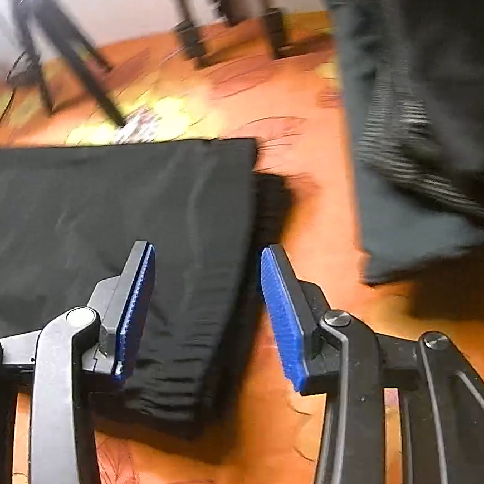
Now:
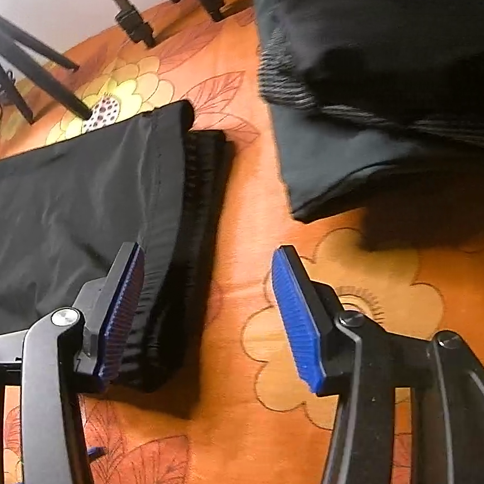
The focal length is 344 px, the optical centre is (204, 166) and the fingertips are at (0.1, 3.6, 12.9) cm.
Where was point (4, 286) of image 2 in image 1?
[2, 289]
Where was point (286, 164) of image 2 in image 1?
[368, 230]
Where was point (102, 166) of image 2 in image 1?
[141, 185]
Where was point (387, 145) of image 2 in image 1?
[468, 231]
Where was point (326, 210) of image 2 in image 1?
[396, 279]
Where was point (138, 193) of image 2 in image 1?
[188, 226]
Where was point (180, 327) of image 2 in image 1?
[225, 376]
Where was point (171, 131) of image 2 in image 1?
[238, 169]
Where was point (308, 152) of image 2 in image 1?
[393, 222]
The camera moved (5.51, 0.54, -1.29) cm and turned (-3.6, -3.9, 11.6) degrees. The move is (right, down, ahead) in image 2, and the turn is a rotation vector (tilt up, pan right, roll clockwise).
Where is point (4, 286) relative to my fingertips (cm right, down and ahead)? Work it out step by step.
In image 1: (2, 289)
Lens distortion: too large to triangulate
Depth ≈ 26.1 cm
Right of the camera ≈ -18.2 cm
Down from the camera ≈ 10.8 cm
From the fingertips = (right, down, depth) − fingertips = (-18.2, 10.8, 26.1) − (0.1, 3.6, 12.9) = (-18.3, 7.2, 13.2) cm
Between the fingers? no
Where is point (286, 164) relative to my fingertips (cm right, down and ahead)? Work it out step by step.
In image 1: (368, 230)
Lens distortion: too large to triangulate
Depth ≈ 16.2 cm
Right of the camera = (x − centre x) × depth / focal length = (286 − 204) × 16.2 / 344 = 3.9 cm
Down from the camera = (y − centre y) × depth / focal length = (164 − 166) × 16.2 / 344 = -0.1 cm
From the fingertips = (right, down, depth) − fingertips = (3.9, -0.1, 16.2) − (0.1, 3.6, 12.9) = (3.8, -3.7, 3.3) cm
Between the fingers? no
